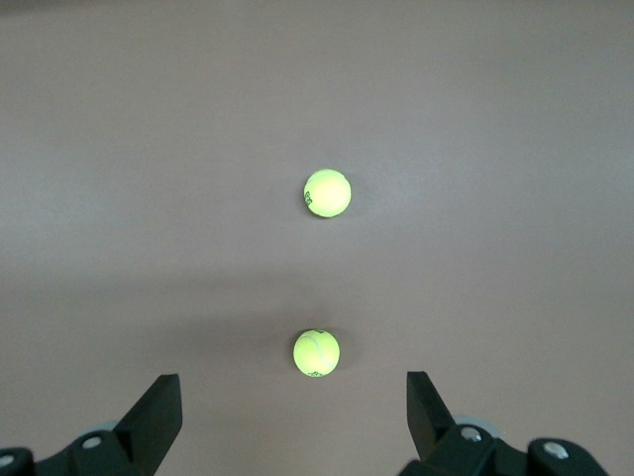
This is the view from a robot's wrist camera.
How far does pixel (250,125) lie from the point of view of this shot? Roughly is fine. about 58 centimetres
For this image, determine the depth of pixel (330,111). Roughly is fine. about 58 centimetres
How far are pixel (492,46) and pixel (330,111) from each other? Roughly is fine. about 27 centimetres
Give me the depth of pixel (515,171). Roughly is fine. about 58 centimetres
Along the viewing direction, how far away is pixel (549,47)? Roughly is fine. about 58 centimetres
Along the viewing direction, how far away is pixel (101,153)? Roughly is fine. about 58 centimetres
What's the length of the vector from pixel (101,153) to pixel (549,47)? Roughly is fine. about 70 centimetres
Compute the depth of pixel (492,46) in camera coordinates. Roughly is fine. about 58 centimetres
